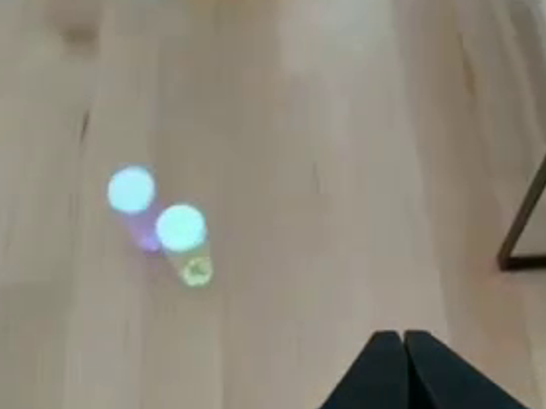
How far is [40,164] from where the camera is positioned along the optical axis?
1.544ft

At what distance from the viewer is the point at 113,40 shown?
1.737 ft

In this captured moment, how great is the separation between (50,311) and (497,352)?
0.280 meters

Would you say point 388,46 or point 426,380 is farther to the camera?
point 388,46

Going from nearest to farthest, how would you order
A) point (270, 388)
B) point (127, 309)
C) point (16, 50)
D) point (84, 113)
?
point (270, 388)
point (127, 309)
point (84, 113)
point (16, 50)

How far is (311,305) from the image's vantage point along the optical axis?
1.313 ft

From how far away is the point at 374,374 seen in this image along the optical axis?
0.281ft

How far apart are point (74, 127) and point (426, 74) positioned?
0.872 feet

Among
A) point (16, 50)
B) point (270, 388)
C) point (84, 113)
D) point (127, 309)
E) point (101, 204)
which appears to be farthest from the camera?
point (16, 50)

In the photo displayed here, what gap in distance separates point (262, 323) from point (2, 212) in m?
0.196

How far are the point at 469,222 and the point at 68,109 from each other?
30.3 cm

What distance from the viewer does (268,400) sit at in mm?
371

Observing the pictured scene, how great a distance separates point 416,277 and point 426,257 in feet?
0.053

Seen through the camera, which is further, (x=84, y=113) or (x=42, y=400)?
(x=84, y=113)

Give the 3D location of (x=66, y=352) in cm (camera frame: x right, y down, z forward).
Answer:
(-12.5, 9.1, 39.5)

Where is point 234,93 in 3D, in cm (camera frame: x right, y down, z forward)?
(-2.7, -8.2, 49.4)

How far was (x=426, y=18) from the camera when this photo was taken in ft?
1.715

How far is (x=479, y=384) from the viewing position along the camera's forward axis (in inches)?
3.18

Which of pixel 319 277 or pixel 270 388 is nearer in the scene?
pixel 270 388

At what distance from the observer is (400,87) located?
1.600ft

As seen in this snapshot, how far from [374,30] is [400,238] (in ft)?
0.621

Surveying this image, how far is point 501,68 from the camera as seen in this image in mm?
492

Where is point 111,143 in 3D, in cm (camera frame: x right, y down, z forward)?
(-11.4, -4.3, 47.6)
